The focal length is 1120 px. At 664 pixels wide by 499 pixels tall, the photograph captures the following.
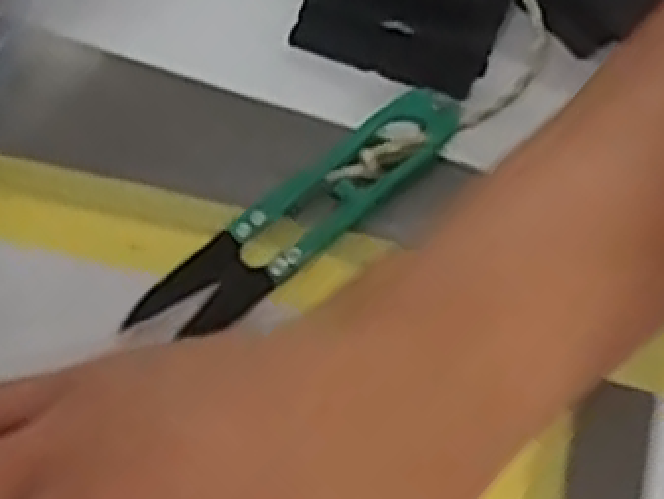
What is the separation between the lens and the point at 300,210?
30.7 cm

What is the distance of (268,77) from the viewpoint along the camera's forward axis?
32.5 centimetres

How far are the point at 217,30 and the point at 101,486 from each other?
149 millimetres

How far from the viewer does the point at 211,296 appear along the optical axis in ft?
0.966

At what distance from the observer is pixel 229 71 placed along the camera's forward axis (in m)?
0.325

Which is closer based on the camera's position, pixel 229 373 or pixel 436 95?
pixel 229 373

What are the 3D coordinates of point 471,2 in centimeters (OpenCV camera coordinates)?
(3.9, -6.9, 32.4)

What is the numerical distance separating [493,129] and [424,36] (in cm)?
3.3

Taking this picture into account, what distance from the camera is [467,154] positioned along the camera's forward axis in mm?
319

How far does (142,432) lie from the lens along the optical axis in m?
0.246

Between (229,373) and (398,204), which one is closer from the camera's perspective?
(229,373)

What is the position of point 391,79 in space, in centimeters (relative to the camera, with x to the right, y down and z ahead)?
(1.7, -4.8, 32.2)

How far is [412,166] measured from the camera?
0.311m

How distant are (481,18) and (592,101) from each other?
0.059 meters

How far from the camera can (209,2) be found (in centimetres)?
33.5

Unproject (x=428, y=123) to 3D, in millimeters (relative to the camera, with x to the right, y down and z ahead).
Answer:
(26, -34, 310)

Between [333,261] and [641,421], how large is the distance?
0.296ft

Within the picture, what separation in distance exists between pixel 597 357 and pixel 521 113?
98mm

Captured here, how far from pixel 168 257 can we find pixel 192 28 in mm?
71

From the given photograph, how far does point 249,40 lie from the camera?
0.330 meters
